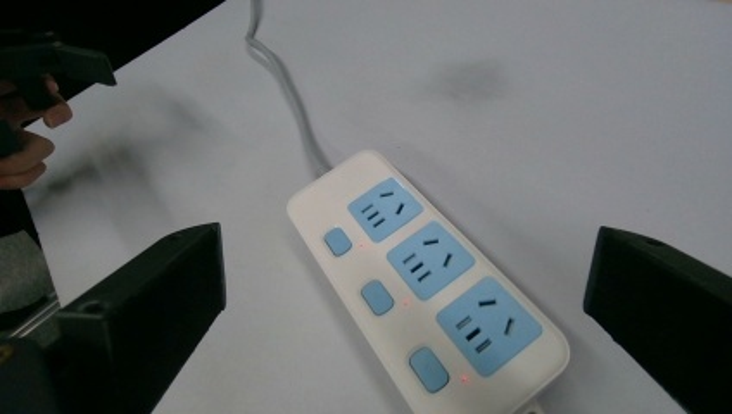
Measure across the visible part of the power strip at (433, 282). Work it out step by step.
Actual span ≈ 7.0 cm
Edge pixels: (372, 344), (472, 243)
Apparent span = √((472 - 372)² + (344 - 243)²) = 142 px
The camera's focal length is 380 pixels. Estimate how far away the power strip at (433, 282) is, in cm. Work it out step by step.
Distance from the camera = focal length · actual span / apparent span = 380 · 7.0 / 142 = 18.7 cm
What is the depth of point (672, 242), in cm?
19.2
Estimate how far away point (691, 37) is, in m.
0.264
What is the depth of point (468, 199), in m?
0.240
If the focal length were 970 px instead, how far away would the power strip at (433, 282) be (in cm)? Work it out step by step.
Distance from the camera = focal length · actual span / apparent span = 970 · 7.0 / 142 = 47.8 cm
